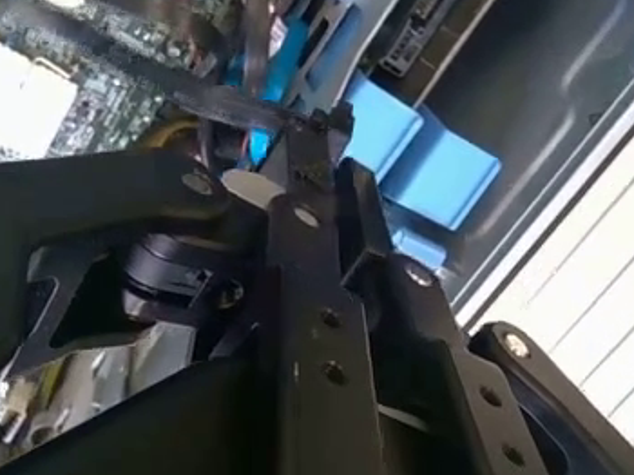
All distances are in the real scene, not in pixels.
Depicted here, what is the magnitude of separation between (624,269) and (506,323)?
358 mm

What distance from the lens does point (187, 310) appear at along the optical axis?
0.359 ft

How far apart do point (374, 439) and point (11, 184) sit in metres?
0.054

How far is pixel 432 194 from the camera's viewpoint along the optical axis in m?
0.216

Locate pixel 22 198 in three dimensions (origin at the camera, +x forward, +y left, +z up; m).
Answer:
(0.087, 0.036, 0.005)

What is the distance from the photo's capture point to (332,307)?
0.096m

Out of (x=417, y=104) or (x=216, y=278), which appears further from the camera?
(x=417, y=104)

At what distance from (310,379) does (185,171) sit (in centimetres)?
4.5

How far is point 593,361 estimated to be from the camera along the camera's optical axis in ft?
1.559

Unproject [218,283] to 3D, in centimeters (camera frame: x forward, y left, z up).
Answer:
(11.1, 1.5, -0.7)

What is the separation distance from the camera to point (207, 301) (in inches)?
4.37

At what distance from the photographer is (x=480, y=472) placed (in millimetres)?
80

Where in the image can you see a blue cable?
[279, 66]

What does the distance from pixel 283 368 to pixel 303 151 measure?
0.233ft

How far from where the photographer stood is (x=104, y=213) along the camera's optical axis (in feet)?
0.309

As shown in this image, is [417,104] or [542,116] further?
[542,116]

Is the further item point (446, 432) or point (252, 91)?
point (252, 91)

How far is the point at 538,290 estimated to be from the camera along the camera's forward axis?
44.1 centimetres

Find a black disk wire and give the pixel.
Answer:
[232, 107]
